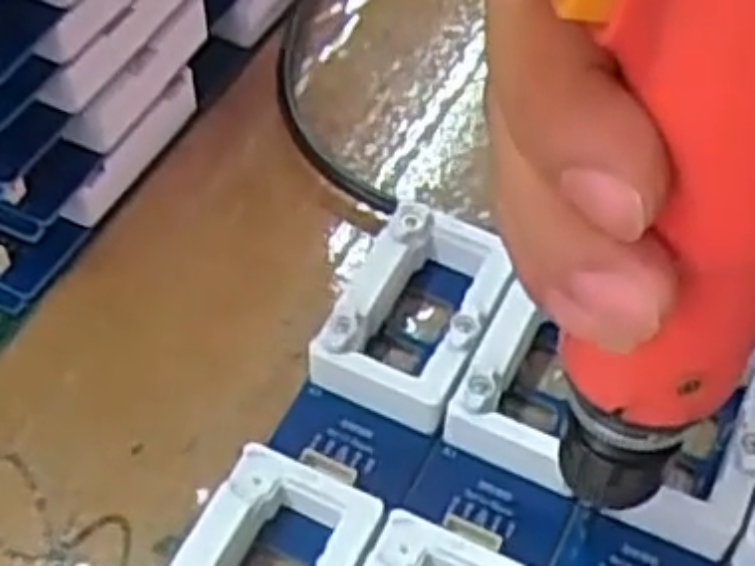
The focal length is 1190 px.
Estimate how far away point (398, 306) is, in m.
0.326
